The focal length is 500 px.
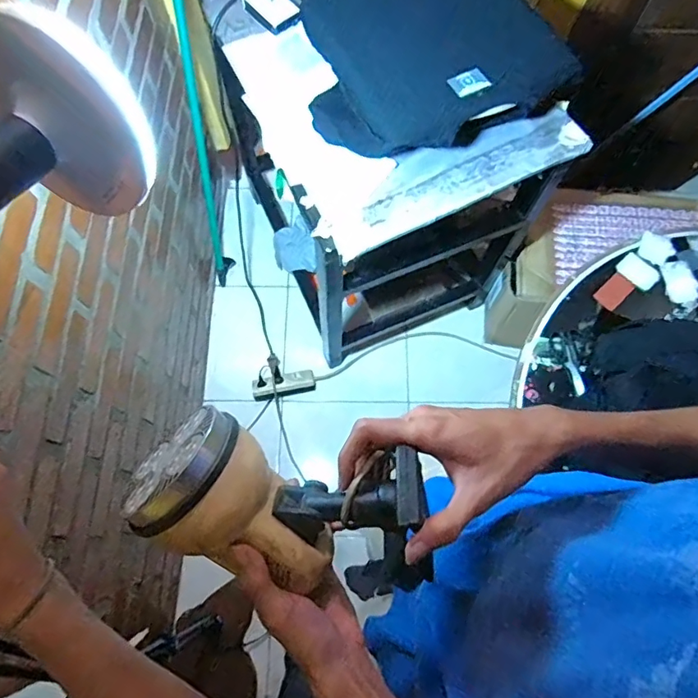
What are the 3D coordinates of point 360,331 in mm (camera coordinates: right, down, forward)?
(33, -53, 1492)

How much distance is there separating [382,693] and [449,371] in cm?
127.8

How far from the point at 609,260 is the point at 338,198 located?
2.105ft

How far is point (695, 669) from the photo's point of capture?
216 mm

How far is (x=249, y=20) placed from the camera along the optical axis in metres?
1.09

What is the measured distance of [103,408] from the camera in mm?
959

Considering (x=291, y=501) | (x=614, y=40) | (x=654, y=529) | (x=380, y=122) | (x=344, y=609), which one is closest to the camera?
(x=654, y=529)

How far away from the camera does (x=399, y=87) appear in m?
0.95

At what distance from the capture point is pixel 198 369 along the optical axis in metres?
1.49

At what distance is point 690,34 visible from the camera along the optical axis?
4.494 ft

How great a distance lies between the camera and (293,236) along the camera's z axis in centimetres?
157.8

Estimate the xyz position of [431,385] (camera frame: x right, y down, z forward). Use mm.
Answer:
(266, 118, 1611)

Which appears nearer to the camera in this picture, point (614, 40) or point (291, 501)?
point (291, 501)

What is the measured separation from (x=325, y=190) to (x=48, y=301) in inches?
20.08

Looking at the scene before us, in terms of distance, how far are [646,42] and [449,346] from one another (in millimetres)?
1025

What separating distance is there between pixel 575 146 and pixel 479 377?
0.80 m

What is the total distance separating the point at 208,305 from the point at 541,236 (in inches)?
40.29

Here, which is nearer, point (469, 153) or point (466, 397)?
point (469, 153)

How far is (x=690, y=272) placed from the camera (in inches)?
43.15

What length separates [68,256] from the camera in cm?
83.8

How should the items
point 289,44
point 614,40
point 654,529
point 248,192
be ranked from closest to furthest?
point 654,529
point 289,44
point 614,40
point 248,192

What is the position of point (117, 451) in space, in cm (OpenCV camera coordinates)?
(-47.2, 20.8, 101.7)

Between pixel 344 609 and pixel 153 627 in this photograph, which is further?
pixel 153 627
